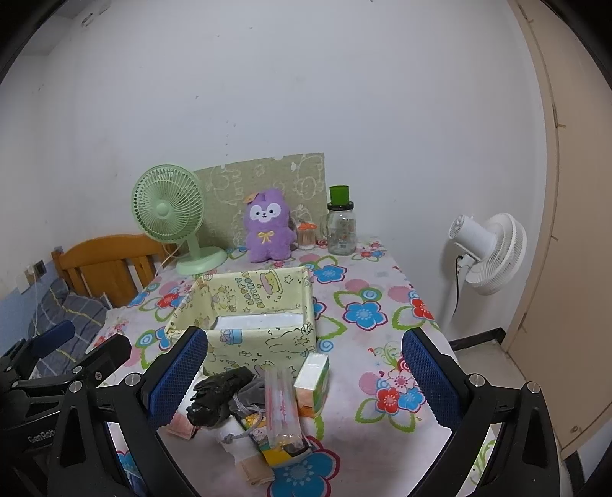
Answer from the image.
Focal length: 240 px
**Question:** Can the camera see the yellow cartoon-print box right now? True or false?
**Answer:** True.

**Question:** Please tell me whether the surface at (146, 315) or the surface at (166, 385) is farther from the camera.
**Answer:** surface at (146, 315)

**Question:** how much deeper in the frame is the surface at (127, 285) than the black crumpled bag at (218, 396)
[cm] Digits only. If something is missing from the image, reply "absent".
**Answer:** 62.0

